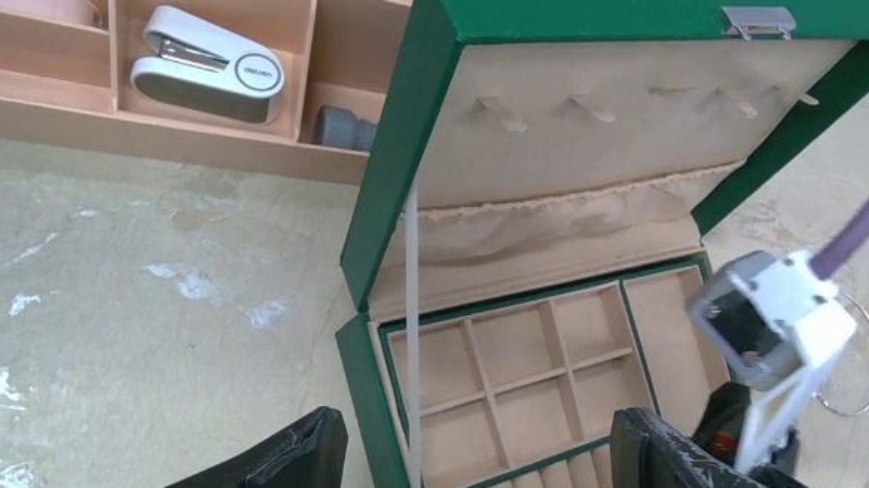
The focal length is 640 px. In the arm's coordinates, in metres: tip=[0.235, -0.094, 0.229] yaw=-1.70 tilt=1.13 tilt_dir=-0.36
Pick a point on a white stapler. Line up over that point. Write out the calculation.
White stapler: at (207, 63)
Going straight down, the gripper lands at: (324, 450)
Error right in the image ≈ -0.077 m
Error up in the image ≈ 0.175 m
Image right, in the arm's axes = (cos(yaw), sin(yaw)) = (cos(-1.70), sin(-1.70)) = (-0.129, -0.992)
Image up, in the arm's axes = (-sin(yaw), cos(yaw)) = (0.992, -0.129)
Move = error right × image right + error up × image up = -0.077 × (-0.129, -0.992) + 0.175 × (0.992, -0.129) = (0.184, 0.054) m
Target = tip + move = (0.235, -0.094) + (0.184, 0.054) = (0.419, -0.040) m
Length of the move = √(0.184² + 0.054²) = 0.192 m
Lined up before the move (within 0.02 m)? 0.192 ≥ 0.02, so no
